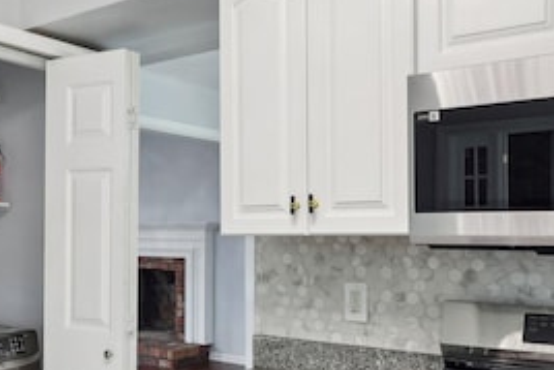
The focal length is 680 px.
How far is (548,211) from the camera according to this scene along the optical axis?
5.05 feet

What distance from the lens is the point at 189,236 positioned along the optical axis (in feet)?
22.0

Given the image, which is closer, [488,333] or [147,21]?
[488,333]

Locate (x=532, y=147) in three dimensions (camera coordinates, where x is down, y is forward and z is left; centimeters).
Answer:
(-8, 158, -57)

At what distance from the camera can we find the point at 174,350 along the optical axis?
21.0 feet

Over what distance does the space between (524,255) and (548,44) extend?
565mm

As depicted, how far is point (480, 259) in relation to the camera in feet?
6.28

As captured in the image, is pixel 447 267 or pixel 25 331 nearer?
pixel 447 267

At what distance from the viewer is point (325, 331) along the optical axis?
7.10 feet

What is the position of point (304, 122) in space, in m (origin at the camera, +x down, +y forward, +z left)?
(-0.17, 1.92, -0.07)

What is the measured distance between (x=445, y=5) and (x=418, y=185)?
45cm

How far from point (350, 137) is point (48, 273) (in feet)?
4.55

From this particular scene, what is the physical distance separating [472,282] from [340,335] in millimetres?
453

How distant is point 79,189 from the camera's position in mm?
2532

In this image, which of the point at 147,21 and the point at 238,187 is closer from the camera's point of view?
the point at 238,187

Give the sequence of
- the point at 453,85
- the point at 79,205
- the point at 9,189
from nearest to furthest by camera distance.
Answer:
the point at 453,85, the point at 79,205, the point at 9,189

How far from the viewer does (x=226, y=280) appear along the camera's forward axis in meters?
6.69

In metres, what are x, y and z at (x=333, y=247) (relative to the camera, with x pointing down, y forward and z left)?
(0.20, 2.18, -0.18)

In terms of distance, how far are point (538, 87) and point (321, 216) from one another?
24.7 inches

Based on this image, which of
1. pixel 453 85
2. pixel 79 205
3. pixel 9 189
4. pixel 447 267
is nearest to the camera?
pixel 453 85

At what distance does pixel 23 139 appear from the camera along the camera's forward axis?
9.76 feet

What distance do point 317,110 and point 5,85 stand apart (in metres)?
1.80

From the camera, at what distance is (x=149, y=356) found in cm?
647
